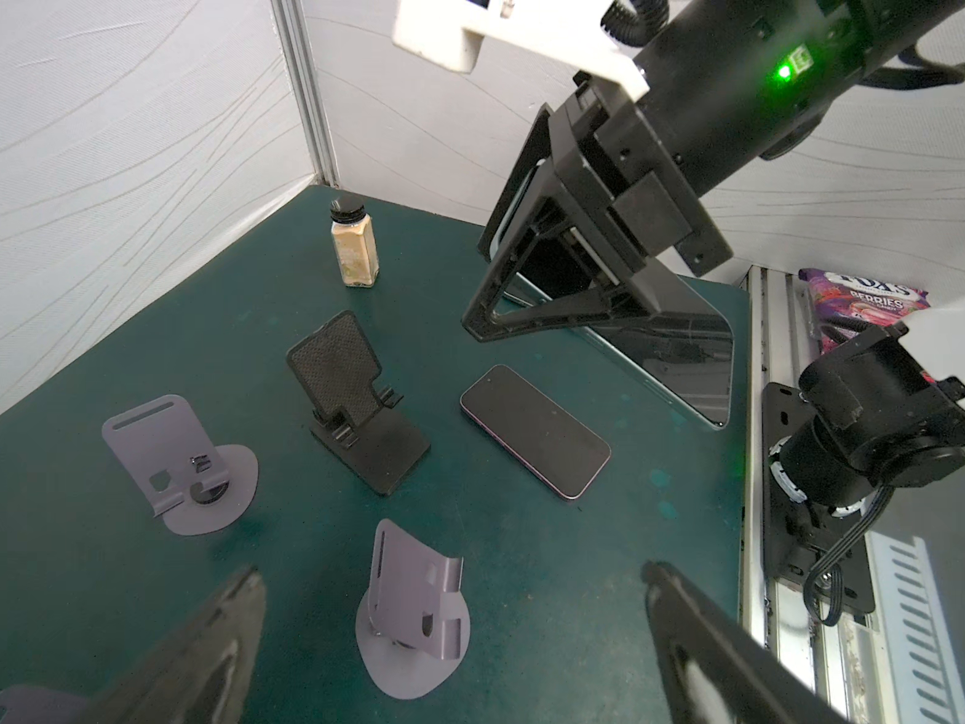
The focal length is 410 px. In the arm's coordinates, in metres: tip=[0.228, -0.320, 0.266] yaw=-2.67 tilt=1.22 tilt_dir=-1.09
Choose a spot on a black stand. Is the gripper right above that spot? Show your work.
Black stand: at (380, 444)
Going straight down, the gripper lands at: (460, 710)
Error right in the image ≈ -0.074 m
Error up in the image ≈ 0.192 m
Image right, in the arm's axes = (cos(yaw), sin(yaw)) = (cos(-2.67), sin(-2.67)) = (-0.891, -0.454)
Image up, in the arm's axes = (-sin(yaw), cos(yaw)) = (0.454, -0.891)
Move = error right · image right + error up · image up = -0.074 · (-0.891, -0.454) + 0.192 · (0.454, -0.891) = (0.153, -0.137) m
Target = tip + move = (0.228, -0.320) + (0.153, -0.137) = (0.381, -0.457) m
Distance to move = √(0.153² + (-0.137)²) = 0.205 m
Lined up (within 0.02 m)? 0.205 ≥ 0.02, so no
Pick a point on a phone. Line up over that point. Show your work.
Phone: at (531, 426)
Going straight down, the gripper lands at: (460, 710)
Error right in the image ≈ 0.076 m
Error up in the image ≈ 0.206 m
Image right, in the arm's axes = (cos(yaw), sin(yaw)) = (cos(-2.67), sin(-2.67)) = (-0.891, -0.454)
Image up, in the arm's axes = (-sin(yaw), cos(yaw)) = (0.454, -0.891)
Move = error right · image right + error up · image up = 0.076 · (-0.891, -0.454) + 0.206 · (0.454, -0.891) = (0.026, -0.218) m
Target = tip + move = (0.228, -0.320) + (0.026, -0.218) = (0.254, -0.538) m
Distance to move = √(0.026² + (-0.218)²) = 0.220 m
Already lined up (within 0.02 m)? 0.220 ≥ 0.02, so no
